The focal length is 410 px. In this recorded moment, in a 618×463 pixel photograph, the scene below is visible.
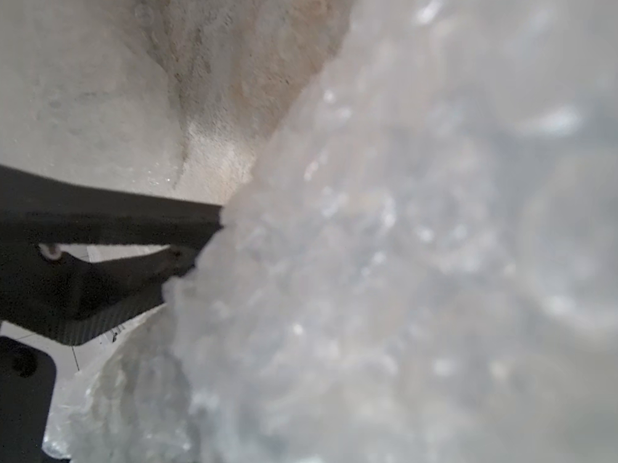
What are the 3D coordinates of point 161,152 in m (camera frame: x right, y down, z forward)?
(-0.071, -0.037, 0.236)

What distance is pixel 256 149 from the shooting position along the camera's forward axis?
0.181 m

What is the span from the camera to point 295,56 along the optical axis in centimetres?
14.3

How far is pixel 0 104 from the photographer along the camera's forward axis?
214mm

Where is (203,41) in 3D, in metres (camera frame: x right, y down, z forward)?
(-0.043, -0.077, 0.198)

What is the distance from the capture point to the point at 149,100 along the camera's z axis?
0.224m

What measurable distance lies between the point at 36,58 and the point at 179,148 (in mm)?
63

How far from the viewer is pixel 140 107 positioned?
22.3 cm

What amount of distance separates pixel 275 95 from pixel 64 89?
11.0 centimetres

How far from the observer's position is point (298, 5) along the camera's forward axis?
0.136 m

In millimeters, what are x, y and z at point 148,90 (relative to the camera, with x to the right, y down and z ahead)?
(-73, -62, 224)

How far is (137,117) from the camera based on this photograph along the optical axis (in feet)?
0.737

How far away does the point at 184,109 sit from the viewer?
23.5 centimetres

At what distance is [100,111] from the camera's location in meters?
0.221
